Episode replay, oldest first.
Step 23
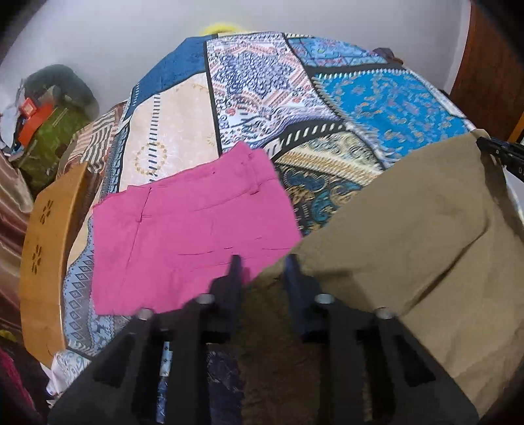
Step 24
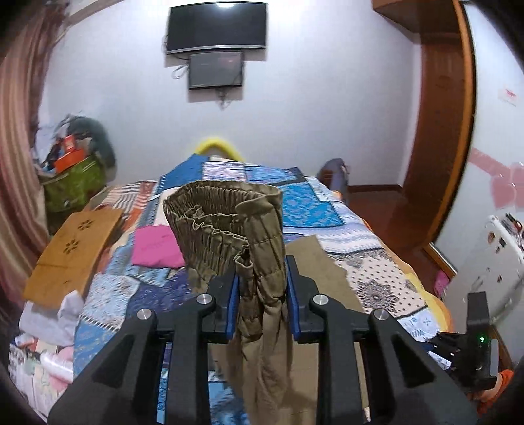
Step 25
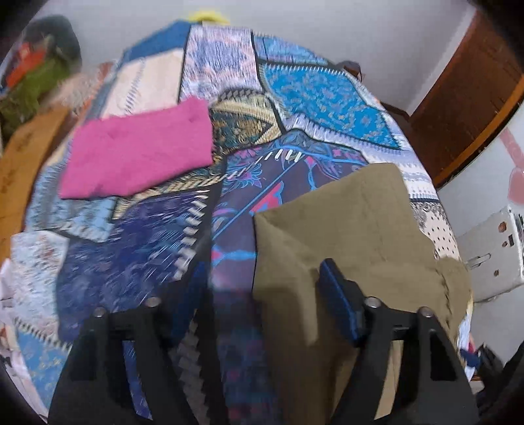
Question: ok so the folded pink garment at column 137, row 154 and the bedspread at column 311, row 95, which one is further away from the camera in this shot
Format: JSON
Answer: {"value": "bedspread"}

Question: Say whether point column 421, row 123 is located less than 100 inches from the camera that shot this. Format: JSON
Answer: {"value": true}

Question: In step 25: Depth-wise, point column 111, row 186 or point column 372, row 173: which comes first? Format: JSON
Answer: {"value": "point column 372, row 173"}

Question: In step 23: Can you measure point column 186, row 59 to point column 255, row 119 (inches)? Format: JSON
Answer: {"value_in": 9.0}

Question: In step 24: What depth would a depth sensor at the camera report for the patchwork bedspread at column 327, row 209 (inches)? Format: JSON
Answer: {"value_in": 24.1}

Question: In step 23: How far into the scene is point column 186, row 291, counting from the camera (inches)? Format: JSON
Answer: {"value_in": 6.5}

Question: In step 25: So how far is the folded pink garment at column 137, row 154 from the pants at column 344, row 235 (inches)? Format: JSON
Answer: {"value_in": 10.8}

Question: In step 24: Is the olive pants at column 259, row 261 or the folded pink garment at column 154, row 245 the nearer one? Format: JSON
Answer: {"value": "olive pants"}

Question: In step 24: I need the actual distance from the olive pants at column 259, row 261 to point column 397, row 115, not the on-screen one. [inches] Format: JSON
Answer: {"value_in": 93.3}

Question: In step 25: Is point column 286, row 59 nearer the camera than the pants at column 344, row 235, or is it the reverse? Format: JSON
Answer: {"value": "pants at column 344, row 235"}

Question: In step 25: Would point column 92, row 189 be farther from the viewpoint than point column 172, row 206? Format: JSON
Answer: {"value": true}

